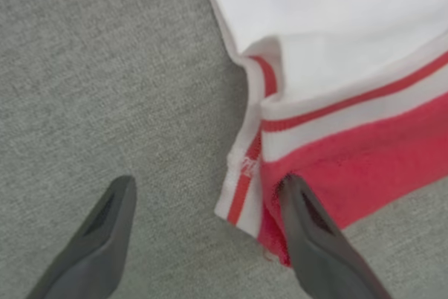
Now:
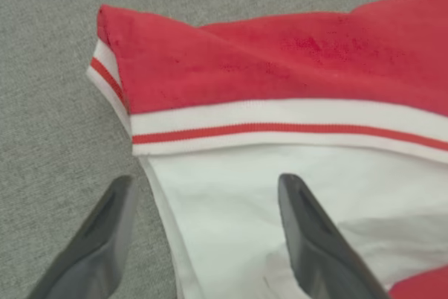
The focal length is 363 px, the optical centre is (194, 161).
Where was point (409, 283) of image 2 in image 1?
out of view
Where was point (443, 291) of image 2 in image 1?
out of view
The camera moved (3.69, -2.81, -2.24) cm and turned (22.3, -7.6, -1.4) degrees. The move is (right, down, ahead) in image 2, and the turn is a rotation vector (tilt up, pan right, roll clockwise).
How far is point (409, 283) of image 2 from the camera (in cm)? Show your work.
Match in image 1: out of view, so can't triangulate
Depth by eye ≈ 13.8 cm
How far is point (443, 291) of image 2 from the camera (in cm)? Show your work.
Match in image 1: out of view, so can't triangulate
Depth by eye ≈ 13.5 cm
